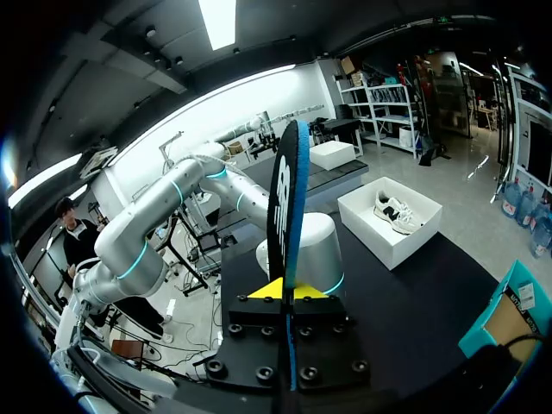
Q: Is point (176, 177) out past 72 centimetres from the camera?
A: No
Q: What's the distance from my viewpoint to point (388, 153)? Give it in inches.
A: 127.7 inches
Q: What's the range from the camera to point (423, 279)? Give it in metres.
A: 0.471 metres
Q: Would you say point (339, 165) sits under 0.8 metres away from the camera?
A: No
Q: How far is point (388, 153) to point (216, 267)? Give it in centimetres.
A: 374.0 centimetres
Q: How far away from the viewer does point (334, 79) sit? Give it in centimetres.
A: 388.0 centimetres
